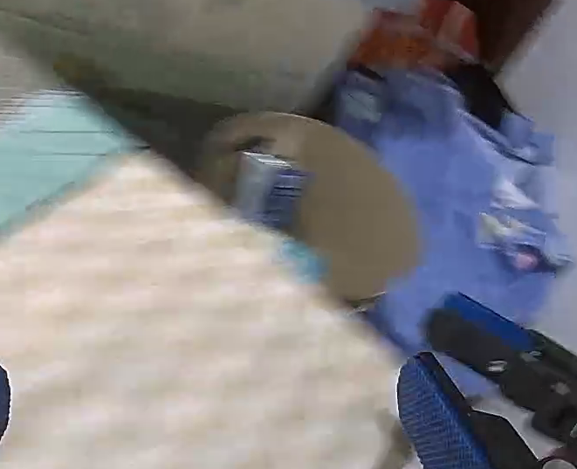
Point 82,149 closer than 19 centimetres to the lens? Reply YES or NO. NO.
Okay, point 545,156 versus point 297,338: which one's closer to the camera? From the camera's viewpoint, the closer of point 545,156 and point 297,338 is point 297,338.
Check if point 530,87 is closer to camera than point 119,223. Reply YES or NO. NO.
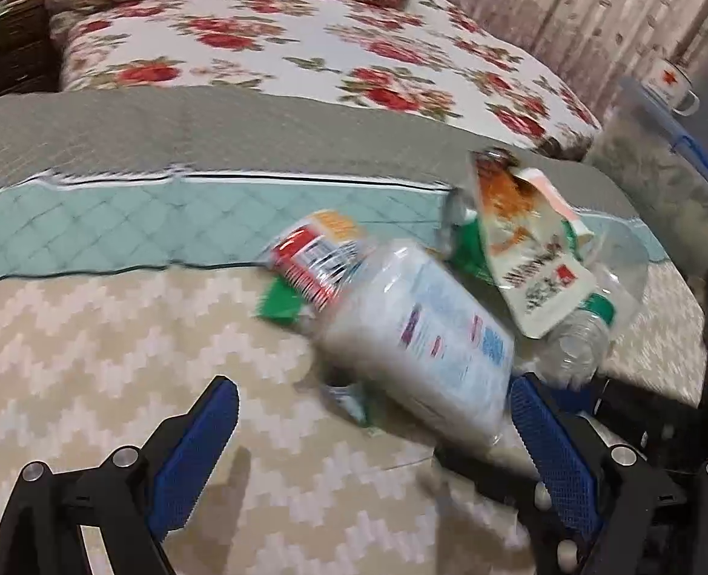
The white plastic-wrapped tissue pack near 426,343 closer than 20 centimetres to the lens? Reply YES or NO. YES.
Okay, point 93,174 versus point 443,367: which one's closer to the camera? From the camera's viewpoint, the closer of point 93,174 and point 443,367 is point 443,367.
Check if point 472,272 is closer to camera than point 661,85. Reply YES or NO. YES.
